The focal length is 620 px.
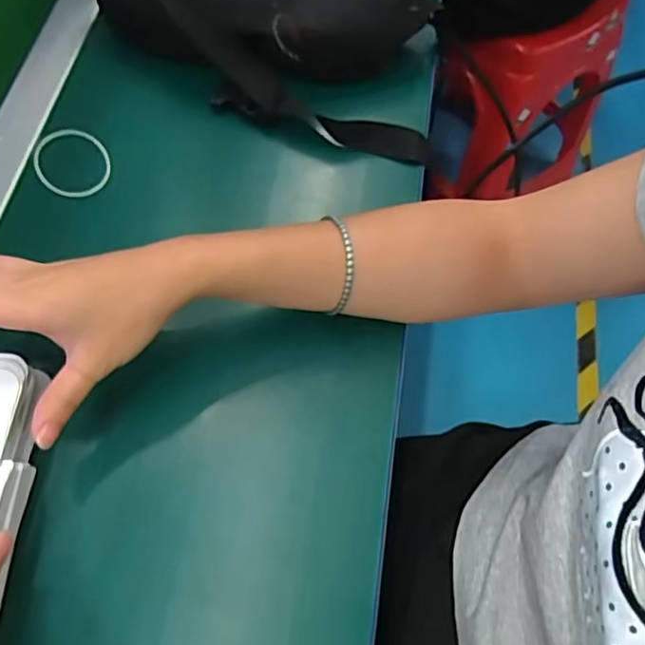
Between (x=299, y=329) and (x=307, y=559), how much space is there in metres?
0.144

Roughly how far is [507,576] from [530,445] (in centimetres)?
11.0

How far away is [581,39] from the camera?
3.157ft

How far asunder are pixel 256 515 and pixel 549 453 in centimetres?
23.5

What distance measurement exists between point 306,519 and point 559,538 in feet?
0.488

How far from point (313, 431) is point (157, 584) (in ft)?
0.412

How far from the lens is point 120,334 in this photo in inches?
12.93

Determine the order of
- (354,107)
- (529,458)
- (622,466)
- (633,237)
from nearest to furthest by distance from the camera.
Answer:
(622,466)
(633,237)
(529,458)
(354,107)

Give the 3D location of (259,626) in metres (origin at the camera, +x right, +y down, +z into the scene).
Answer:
(-0.035, 0.168, 0.335)

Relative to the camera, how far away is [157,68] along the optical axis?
19.78 inches

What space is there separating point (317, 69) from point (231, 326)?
235mm

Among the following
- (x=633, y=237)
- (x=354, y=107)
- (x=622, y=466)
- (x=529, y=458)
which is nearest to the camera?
(x=622, y=466)

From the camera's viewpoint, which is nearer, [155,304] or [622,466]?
[622,466]

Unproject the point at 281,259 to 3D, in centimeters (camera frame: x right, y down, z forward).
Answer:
(-2.4, -3.5, 35.5)

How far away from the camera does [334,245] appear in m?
0.368

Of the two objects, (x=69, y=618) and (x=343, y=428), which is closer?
(x=69, y=618)

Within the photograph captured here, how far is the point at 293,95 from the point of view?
492 mm

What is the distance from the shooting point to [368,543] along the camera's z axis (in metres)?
0.363

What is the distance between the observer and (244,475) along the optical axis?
1.224 ft

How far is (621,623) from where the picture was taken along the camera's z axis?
247 millimetres

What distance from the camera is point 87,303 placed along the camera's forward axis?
320 mm

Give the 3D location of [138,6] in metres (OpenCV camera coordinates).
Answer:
(-0.143, -0.244, 0.484)

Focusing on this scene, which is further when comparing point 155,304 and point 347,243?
point 347,243
